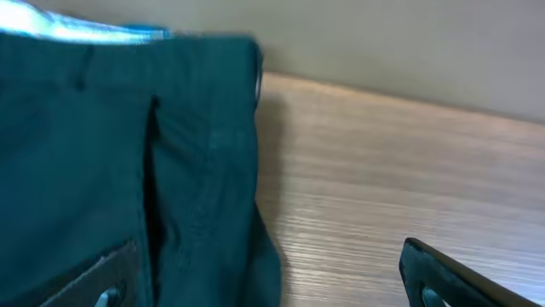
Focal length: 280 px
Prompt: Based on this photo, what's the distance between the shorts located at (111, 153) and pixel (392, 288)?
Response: 21.6 centimetres

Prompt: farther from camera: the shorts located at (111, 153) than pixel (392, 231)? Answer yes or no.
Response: no

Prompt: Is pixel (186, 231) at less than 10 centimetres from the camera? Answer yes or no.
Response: no

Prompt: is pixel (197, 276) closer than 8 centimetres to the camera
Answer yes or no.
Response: no

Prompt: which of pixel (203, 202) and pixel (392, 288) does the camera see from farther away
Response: pixel (392, 288)

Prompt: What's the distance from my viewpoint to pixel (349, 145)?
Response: 25.9 centimetres

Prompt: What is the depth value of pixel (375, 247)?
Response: 22.0 centimetres

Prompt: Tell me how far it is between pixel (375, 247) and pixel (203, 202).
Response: 14.2 centimetres

